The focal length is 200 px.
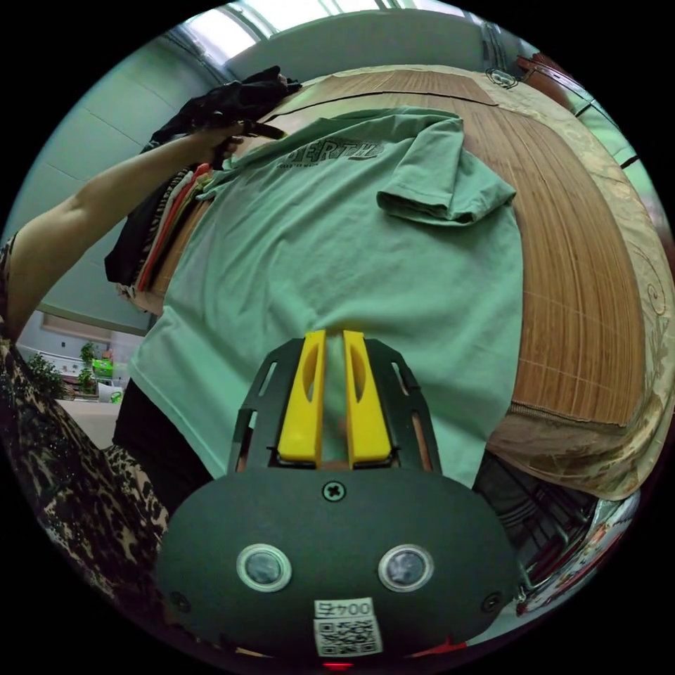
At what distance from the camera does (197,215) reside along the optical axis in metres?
0.354

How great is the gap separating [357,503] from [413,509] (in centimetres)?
1.5

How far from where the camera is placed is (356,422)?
0.226 feet

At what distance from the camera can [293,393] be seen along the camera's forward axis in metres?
0.079

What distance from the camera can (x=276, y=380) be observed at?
0.084 metres

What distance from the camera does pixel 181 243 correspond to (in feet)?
1.170

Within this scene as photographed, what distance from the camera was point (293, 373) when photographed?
88mm

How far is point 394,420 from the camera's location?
6.9cm

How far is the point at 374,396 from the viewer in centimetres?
7.8

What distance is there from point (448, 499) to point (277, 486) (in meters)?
0.049

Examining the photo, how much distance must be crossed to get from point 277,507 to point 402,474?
36mm

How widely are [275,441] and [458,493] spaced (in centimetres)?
6.2

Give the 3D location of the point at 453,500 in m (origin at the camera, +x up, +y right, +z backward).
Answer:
(-0.045, 0.033, -0.039)

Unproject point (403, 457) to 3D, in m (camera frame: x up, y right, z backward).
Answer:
(-0.039, 0.022, -0.057)

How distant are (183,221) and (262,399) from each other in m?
0.610

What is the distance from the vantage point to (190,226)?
1.167ft

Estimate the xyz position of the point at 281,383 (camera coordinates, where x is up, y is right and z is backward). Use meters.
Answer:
(-0.018, -0.025, -0.083)
